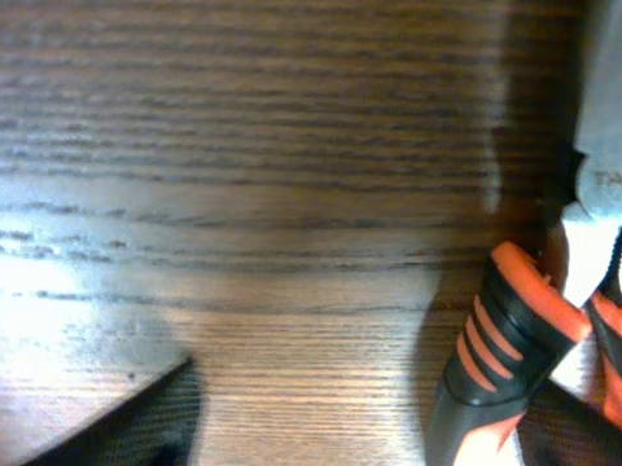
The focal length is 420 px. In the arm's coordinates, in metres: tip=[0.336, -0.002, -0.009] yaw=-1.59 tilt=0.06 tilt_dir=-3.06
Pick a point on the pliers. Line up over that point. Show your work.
Pliers: pixel (620, 269)
Going straight down, the gripper lands at: (354, 377)
Gap right in the image ≈ 0.041 m
Gap up in the image ≈ 0.040 m
Image right, in the arm's axes = (cos(yaw), sin(yaw)) = (cos(-1.59), sin(-1.59)) = (-0.019, -1.000)
Image up, in the arm's axes = (-sin(yaw), cos(yaw)) = (1.000, -0.019)
Move = gap right × image right + gap up × image up = 0.041 × (-0.019, -1.000) + 0.040 × (1.000, -0.019) = (0.039, -0.042) m
Goal = tip + move = (0.336, -0.002) + (0.039, -0.042) = (0.375, -0.044) m
Distance to move = √(0.039² + (-0.042)²) = 0.057 m
Lined up to begin with (within 0.02 m)? 0.057 ≥ 0.02, so no
